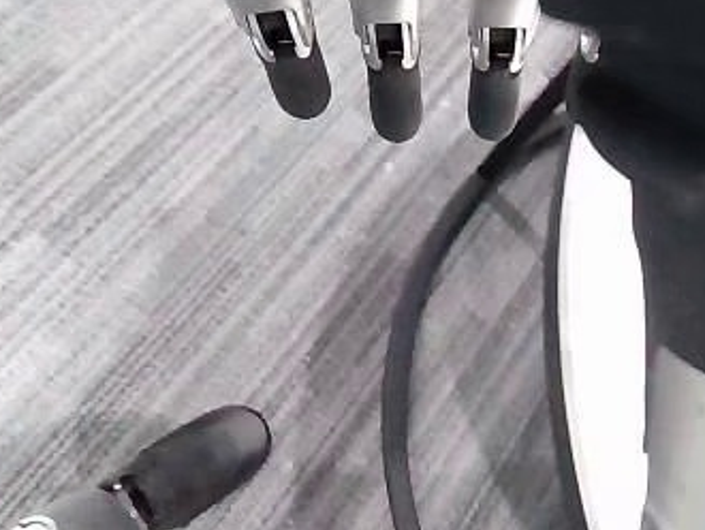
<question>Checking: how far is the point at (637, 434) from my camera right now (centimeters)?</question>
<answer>Seen from the camera, the point at (637, 434) lies at a depth of 23.2 centimeters.</answer>
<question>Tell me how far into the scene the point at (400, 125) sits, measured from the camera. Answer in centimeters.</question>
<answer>The point at (400, 125) lies at roughly 20.8 centimeters from the camera.</answer>
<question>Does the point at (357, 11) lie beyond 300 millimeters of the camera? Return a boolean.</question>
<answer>False</answer>
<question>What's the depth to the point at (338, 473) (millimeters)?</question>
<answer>In this image, the depth of the point at (338, 473) is roughly 580 millimeters.</answer>
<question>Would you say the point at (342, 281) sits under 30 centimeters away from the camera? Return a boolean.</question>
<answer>False</answer>
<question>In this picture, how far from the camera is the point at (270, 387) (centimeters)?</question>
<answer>The camera is separated from the point at (270, 387) by 59.5 centimeters.</answer>
